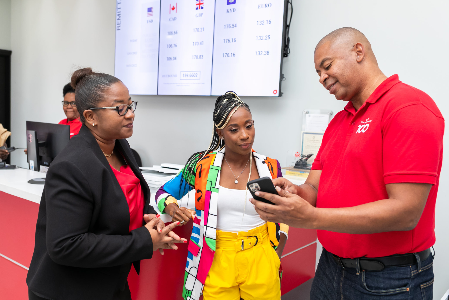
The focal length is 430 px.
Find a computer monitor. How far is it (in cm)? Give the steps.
Pixel: (48, 141)
Opposite edges: (38, 170), (53, 123)
Apparent size = sqrt((53 - 38)**2 + (170 - 123)**2) = 49 px
Real size ~ 30.1 cm
Depth = focal length * real size / apparent size = 430 * 30.1 / 49 = 264.1 cm
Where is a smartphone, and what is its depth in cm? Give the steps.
Pixel: (261, 187)
Opposite edges: (246, 183), (277, 194)
Apparent size = sqrt((277 - 246)**2 + (194 - 183)**2) = 33 px
Real size ~ 9.7 cm
Depth = focal length * real size / apparent size = 430 * 9.7 / 33 = 126.4 cm
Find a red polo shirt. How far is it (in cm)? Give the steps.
Pixel: (379, 163)
Opposite edges: (358, 257), (396, 74)
Apparent size = sqrt((396 - 358)**2 + (257 - 74)**2) = 187 px
Real size ~ 57.4 cm
Depth = focal length * real size / apparent size = 430 * 57.4 / 187 = 132.0 cm
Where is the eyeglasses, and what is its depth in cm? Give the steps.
Pixel: (121, 108)
Opposite edges: (88, 109), (135, 107)
Apparent size = sqrt((135 - 88)**2 + (109 - 107)**2) = 47 px
Real size ~ 16.5 cm
Depth = focal length * real size / apparent size = 430 * 16.5 / 47 = 151.0 cm
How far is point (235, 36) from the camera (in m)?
3.039
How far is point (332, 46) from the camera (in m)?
1.483
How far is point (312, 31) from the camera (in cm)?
281.0
